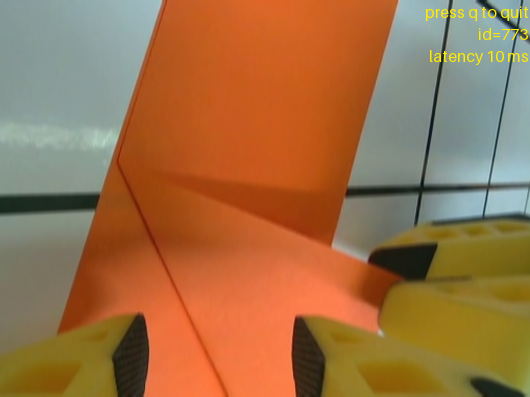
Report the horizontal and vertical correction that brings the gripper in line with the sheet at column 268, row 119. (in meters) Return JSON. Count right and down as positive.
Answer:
{"right_m": 0.015, "down_m": -0.033}
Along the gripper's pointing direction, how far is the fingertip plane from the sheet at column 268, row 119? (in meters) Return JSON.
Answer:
{"result_m": 0.054}
